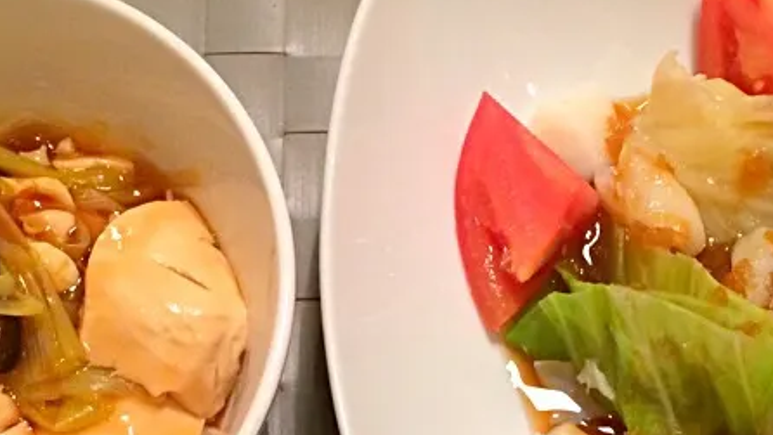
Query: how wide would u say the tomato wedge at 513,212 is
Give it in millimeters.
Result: 32
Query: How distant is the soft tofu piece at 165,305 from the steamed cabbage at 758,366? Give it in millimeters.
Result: 130
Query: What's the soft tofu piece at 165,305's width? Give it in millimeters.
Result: 34
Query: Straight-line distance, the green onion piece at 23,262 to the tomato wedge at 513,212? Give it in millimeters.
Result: 110
